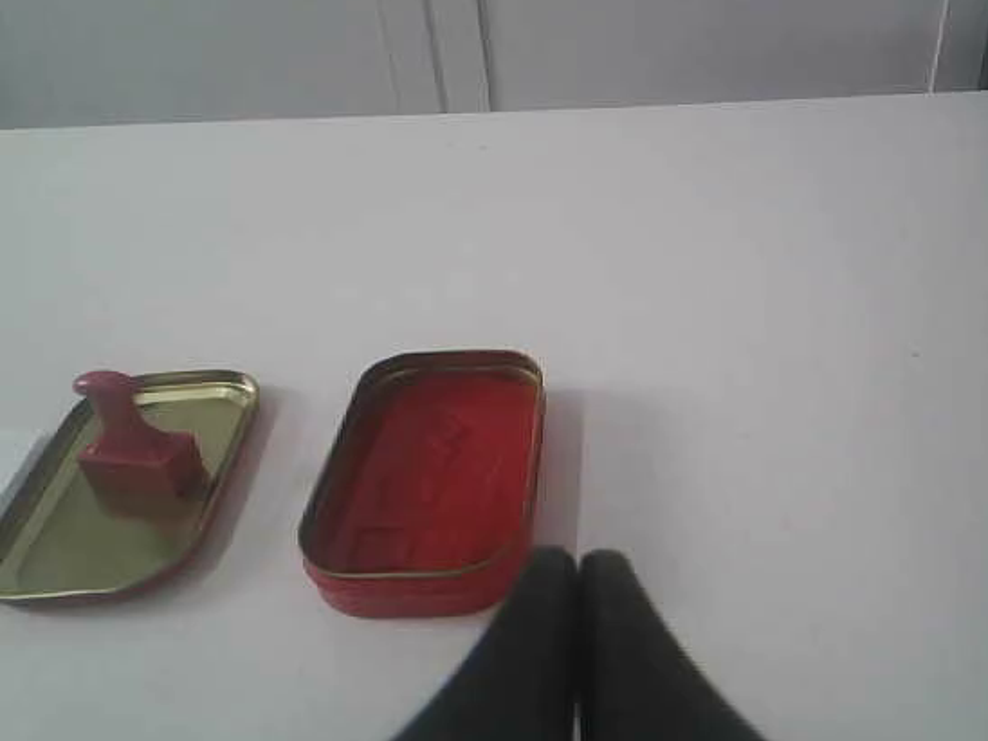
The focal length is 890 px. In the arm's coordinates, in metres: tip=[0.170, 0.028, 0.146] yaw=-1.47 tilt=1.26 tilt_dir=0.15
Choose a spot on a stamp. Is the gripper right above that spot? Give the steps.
Stamp: pixel (132, 448)
Spot straight below the gripper: below the image
Error right in the image ≈ -0.204 m
Error up in the image ≈ 0.208 m
Image right, in the arm's axes = (cos(yaw), sin(yaw)) = (cos(-1.47), sin(-1.47)) = (0.101, -0.995)
Image up, in the arm's axes = (-sin(yaw), cos(yaw)) = (0.995, 0.101)
Move = error right * image right + error up * image up = -0.204 * (0.101, -0.995) + 0.208 * (0.995, 0.101) = (0.186, 0.224) m
Target = tip + move = (0.170, 0.028) + (0.186, 0.224) = (0.356, 0.252) m
Distance to move = sqrt(0.186^2 + 0.224^2) = 0.291 m
Lined up (within 0.02 m)? 0.291 >= 0.02, so no
